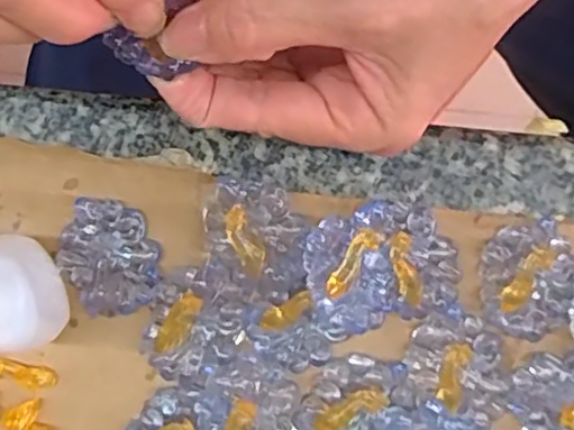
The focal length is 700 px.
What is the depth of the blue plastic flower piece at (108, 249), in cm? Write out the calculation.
Edges: (108, 199), (108, 316)
True size ~ 3.8 cm
Apparent size = 316 - 199 = 117 px
Depth = focal length * true size / apparent size = 700 * 3.8 / 117 = 22.7 cm
